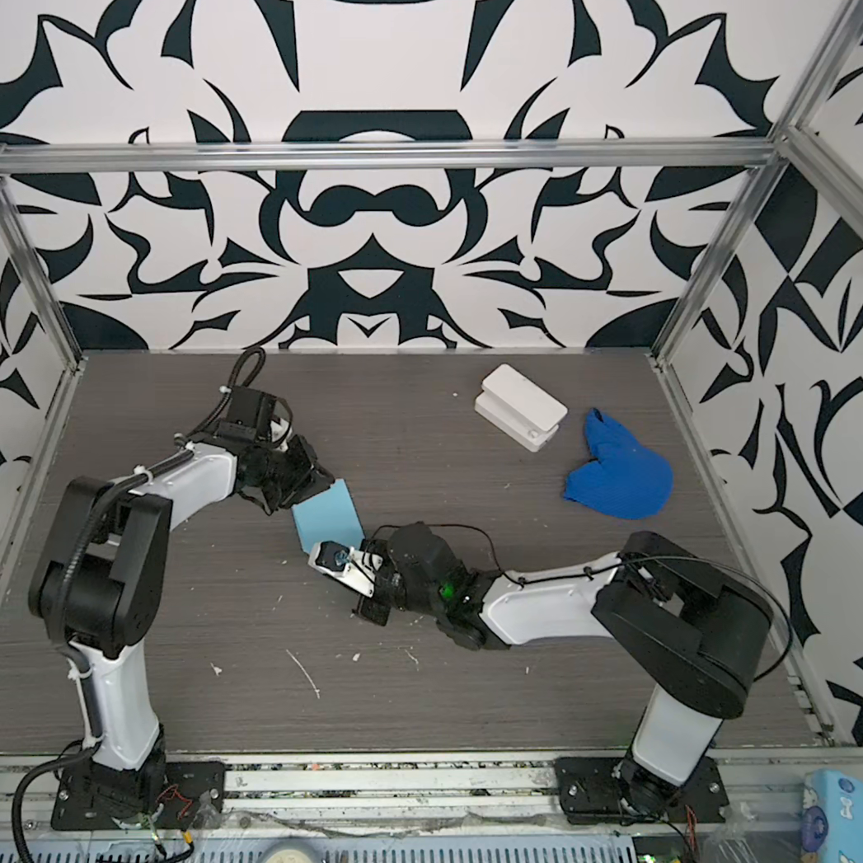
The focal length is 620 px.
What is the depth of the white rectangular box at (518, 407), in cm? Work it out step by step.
Endpoints: (480, 381), (557, 433)
Real size: about 15.7 cm
Size in the image = sqrt((557 - 480)^2 + (433 - 381)^2) = 93 px
Depth = focal length * real size / size in the image = 620 * 15.7 / 93 = 104.7 cm
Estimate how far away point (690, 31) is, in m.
0.846
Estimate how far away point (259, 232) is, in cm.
108.8
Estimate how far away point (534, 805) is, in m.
0.754
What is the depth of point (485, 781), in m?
0.766
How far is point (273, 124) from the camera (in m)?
0.939
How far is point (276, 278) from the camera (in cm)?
115.9
